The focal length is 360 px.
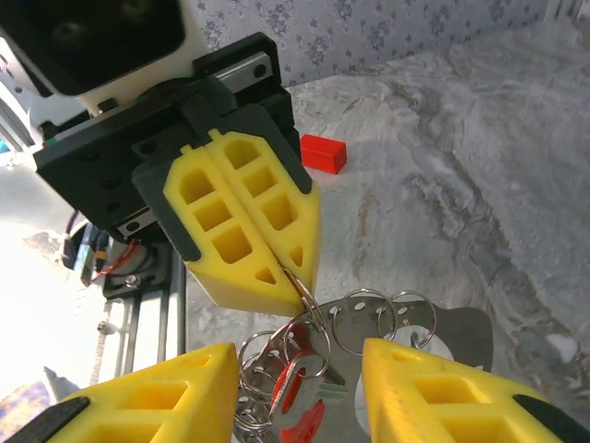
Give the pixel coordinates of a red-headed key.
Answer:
[288,389]

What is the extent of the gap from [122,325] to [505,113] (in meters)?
0.524

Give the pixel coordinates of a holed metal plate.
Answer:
(455,327)

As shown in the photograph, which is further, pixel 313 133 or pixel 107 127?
pixel 313 133

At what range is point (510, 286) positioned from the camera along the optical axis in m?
0.307

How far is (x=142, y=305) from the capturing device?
1.183ft

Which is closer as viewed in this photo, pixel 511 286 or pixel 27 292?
pixel 511 286

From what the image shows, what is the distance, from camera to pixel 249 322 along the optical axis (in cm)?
32.5

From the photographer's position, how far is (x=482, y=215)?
364 mm

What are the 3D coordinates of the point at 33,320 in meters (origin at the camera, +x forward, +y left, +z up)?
(0.369, 0.272, -0.102)

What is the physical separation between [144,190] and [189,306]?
0.256 m

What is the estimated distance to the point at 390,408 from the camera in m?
0.068

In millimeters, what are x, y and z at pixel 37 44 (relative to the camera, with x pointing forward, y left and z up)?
(88, 64, 44)

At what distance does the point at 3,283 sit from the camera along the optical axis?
41.4 centimetres

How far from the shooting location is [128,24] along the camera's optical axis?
3.86 inches

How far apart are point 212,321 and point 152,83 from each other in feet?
0.796

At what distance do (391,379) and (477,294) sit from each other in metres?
0.276

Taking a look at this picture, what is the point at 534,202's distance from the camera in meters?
0.365

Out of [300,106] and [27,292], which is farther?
[300,106]
